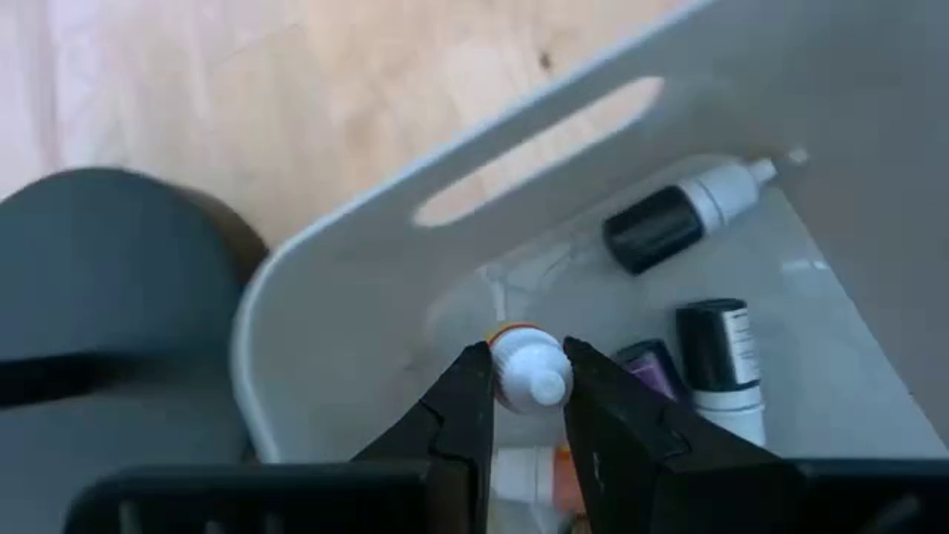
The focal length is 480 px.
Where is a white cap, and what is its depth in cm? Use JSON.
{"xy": [531, 364], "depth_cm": 9.2}
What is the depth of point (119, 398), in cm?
16.3
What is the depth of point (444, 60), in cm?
17.2
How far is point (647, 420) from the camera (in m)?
0.07
